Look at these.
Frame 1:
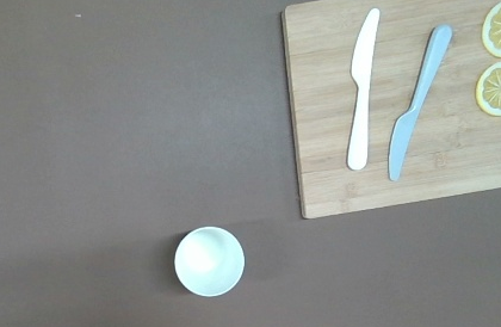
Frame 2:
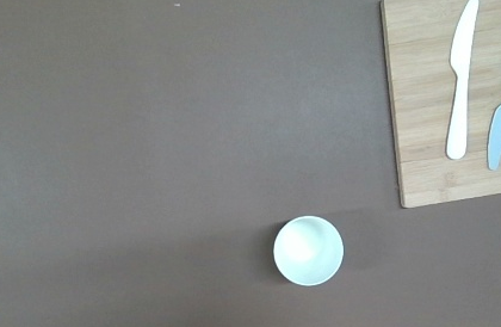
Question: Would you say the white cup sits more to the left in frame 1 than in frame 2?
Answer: Yes.

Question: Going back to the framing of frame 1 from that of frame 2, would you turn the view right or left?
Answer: Right.

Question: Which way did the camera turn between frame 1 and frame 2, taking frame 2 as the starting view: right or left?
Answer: Right.

